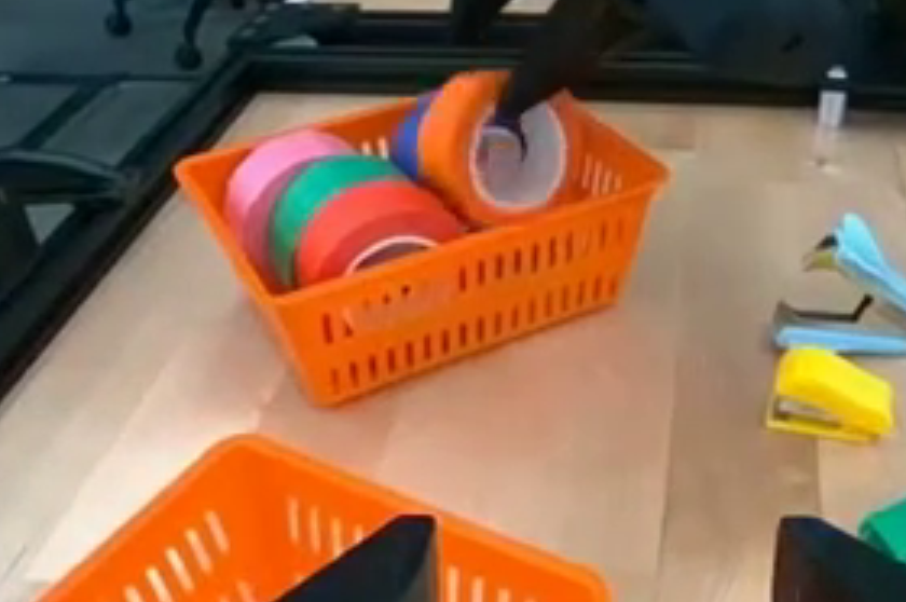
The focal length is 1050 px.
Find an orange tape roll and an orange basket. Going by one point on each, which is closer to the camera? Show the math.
Orange tape roll: at (506, 173), depth ≈ 38.3 cm
Orange basket: at (260, 512), depth ≈ 27.6 cm
Compare the depths: 27.6 < 38.3
Answer: orange basket
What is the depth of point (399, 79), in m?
0.568
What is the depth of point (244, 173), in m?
0.388
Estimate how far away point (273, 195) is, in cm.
37.9
